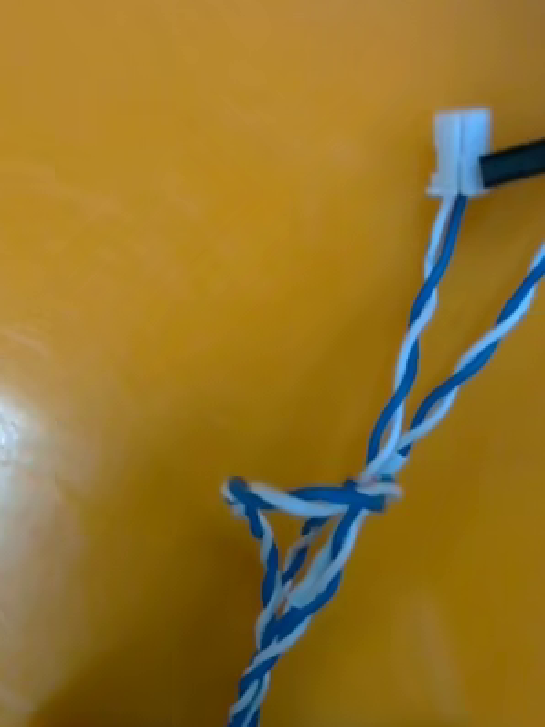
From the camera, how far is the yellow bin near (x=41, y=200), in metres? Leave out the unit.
0.085
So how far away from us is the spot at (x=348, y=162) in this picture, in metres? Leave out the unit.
0.085
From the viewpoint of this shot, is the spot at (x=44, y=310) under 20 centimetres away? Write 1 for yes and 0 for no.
1
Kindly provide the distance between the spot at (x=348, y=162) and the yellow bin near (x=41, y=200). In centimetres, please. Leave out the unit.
3.6
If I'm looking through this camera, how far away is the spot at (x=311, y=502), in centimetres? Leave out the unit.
9.2
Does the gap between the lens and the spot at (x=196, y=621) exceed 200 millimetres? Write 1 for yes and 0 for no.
0
